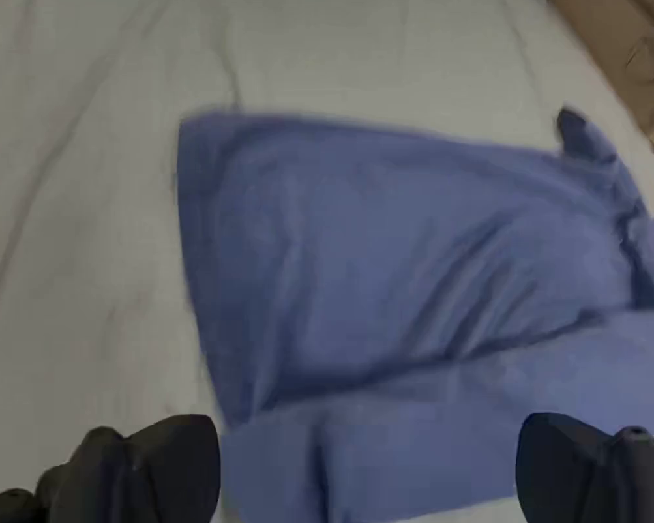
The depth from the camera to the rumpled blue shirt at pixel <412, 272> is 25.2 centimeters.
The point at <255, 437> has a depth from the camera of 17.9 centimeters.
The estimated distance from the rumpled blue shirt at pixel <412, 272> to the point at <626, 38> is 90.6 centimeters.
